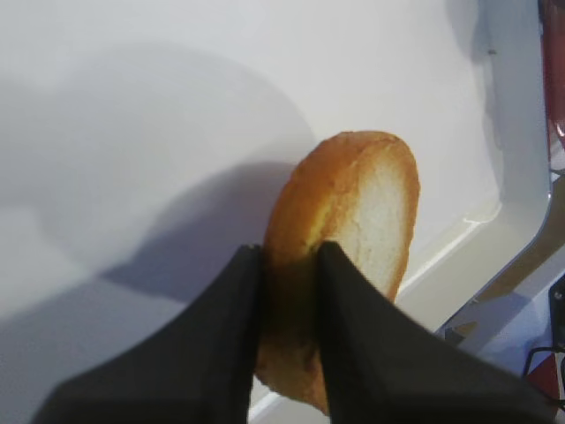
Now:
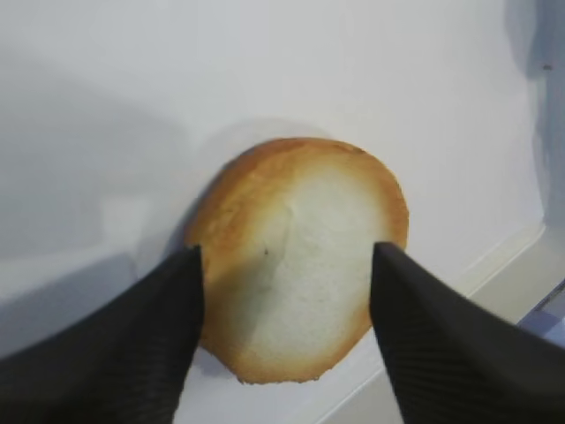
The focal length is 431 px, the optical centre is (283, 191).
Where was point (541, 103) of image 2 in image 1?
[489, 87]
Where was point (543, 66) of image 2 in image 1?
[487, 51]
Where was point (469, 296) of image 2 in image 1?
[430, 271]
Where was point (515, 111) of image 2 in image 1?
[463, 95]
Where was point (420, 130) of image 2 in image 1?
[370, 113]
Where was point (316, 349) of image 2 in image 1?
hidden
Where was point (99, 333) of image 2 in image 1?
on the gripper
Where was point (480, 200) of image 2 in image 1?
[435, 179]
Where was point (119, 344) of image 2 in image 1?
on the gripper
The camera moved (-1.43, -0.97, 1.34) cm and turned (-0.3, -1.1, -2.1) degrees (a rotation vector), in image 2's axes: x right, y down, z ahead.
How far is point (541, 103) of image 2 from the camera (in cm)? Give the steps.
In image 1: (489, 87)
Lens distortion: small
With the camera's turn undone = (489, 87) rotated by (0.3, 1.1, 2.1) degrees = (503, 91)
Parallax in x = 503 − 541 = -38 px
Pixels from centre = 503 − 283 = 220 px
Depth = (focal length × move right − pixels from centre × move ahead) / parallax = (431 × (-1.43) − 220 × 1.34) / (-38) = (-616.33 − 294.8) / (-38) = -911.13 / (-38) = 24.0 cm
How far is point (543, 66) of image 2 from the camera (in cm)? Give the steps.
In image 1: (487, 51)
Lens distortion: small
With the camera's turn undone = (487, 51) rotated by (0.3, 1.1, 2.1) degrees = (503, 55)
Parallax in x = 503 − 543 = -40 px
Pixels from centre = 503 − 283 = 220 px
Depth = (focal length × move right − pixels from centre × move ahead) / parallax = (431 × (-1.43) − 220 × 1.34) / (-40) = (-616.33 − 294.8) / (-40) = -911.13 / (-40) = 22.8 cm
